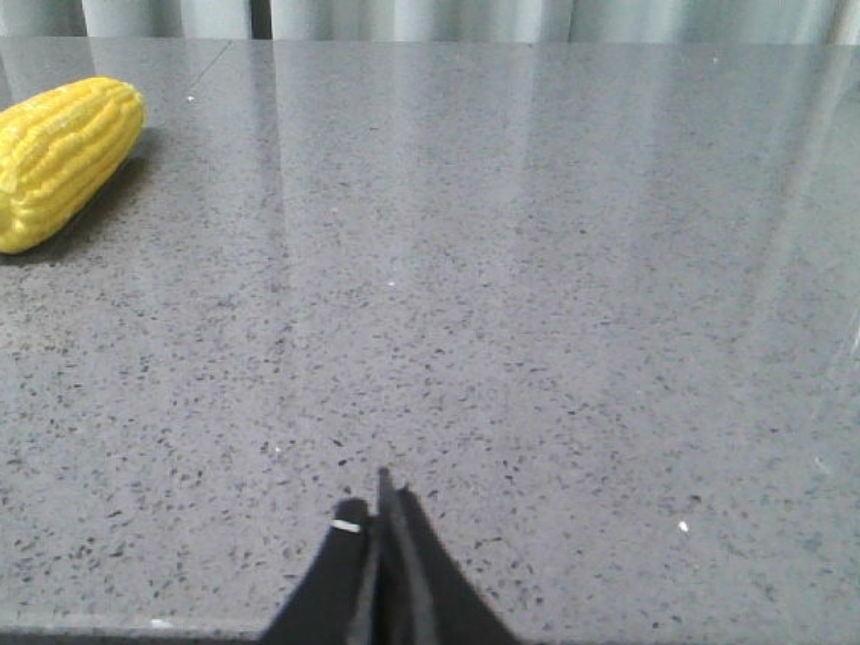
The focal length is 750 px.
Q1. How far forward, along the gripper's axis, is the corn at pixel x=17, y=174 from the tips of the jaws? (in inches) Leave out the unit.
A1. 8.0

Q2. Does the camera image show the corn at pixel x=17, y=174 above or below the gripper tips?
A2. above

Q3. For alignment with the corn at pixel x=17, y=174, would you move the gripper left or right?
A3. left

